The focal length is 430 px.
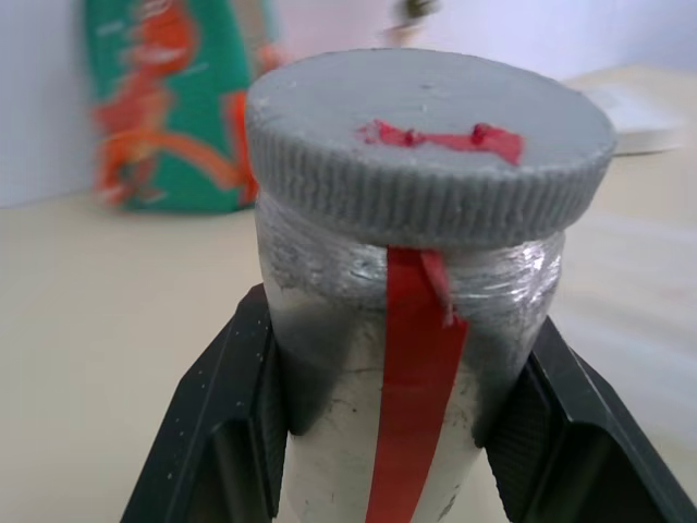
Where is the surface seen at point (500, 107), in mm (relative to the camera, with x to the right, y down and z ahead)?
(22, -22, 61)

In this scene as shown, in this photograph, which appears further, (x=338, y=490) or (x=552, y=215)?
(x=338, y=490)

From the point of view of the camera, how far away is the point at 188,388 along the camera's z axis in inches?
2.41

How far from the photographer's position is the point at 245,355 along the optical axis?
65 mm

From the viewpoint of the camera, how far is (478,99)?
6.3cm

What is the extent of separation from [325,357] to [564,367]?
36mm

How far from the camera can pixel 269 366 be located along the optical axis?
65mm

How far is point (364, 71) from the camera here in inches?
2.66

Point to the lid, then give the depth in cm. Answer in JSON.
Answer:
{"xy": [430, 136], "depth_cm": 5.4}

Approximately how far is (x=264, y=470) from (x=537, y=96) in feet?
0.228

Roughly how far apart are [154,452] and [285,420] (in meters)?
0.023

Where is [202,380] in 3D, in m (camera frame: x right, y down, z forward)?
(-0.021, 0.017, 0.062)

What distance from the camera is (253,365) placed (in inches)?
2.50

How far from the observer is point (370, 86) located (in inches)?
2.49

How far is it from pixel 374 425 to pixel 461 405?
0.013 m

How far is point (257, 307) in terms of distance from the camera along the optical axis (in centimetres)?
7.3
